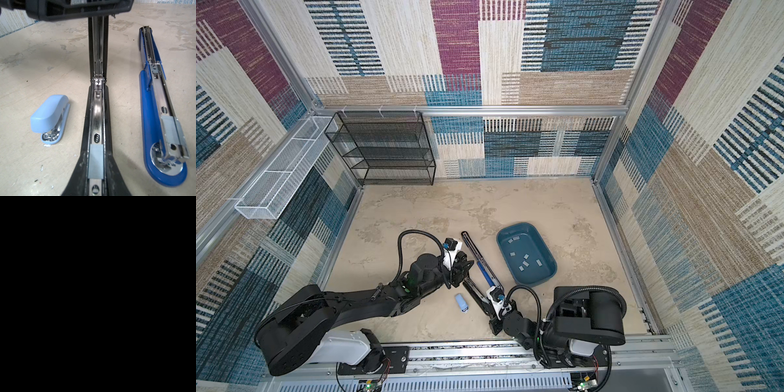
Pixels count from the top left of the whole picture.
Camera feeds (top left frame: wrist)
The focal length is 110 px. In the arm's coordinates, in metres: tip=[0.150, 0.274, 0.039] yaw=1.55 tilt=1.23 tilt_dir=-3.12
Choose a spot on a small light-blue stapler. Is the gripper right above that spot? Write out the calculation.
Small light-blue stapler: pixel (49, 115)
Spot straight below the gripper: (94, 159)
Error right in the image ≈ -0.049 m
Error up in the image ≈ 0.042 m
Image right, in the arm's axes = (cos(yaw), sin(yaw)) = (cos(1.55), sin(1.55)) = (0.021, 1.000)
Image up, in the arm's axes = (-sin(yaw), cos(yaw)) = (-1.000, 0.021)
Move = error right × image right + error up × image up = -0.049 × (0.021, 1.000) + 0.042 × (-1.000, 0.021) = (-0.043, -0.048) m
New position = tip + move = (0.150, 0.274) + (-0.043, -0.048) = (0.107, 0.226) m
Length of the move = √((-0.043)² + (-0.048)²) = 0.064 m
Lined up (within 0.02 m)? 0.064 ≥ 0.02, so no
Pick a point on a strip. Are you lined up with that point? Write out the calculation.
Strip: pixel (169, 129)
Spot straight below the gripper: (94, 159)
Error right in the image ≈ 0.072 m
Error up in the image ≈ 0.021 m
Image right, in the arm's axes = (cos(yaw), sin(yaw)) = (cos(1.55), sin(1.55)) = (0.021, 1.000)
Image up, in the arm's axes = (-sin(yaw), cos(yaw)) = (-1.000, 0.021)
Move = error right × image right + error up × image up = 0.072 × (0.021, 1.000) + 0.021 × (-1.000, 0.021) = (-0.019, 0.072) m
New position = tip + move = (0.150, 0.274) + (-0.019, 0.072) = (0.131, 0.346) m
Length of the move = √((-0.019)² + 0.072²) = 0.074 m
Lined up (within 0.02 m)? 0.074 ≥ 0.02, so no
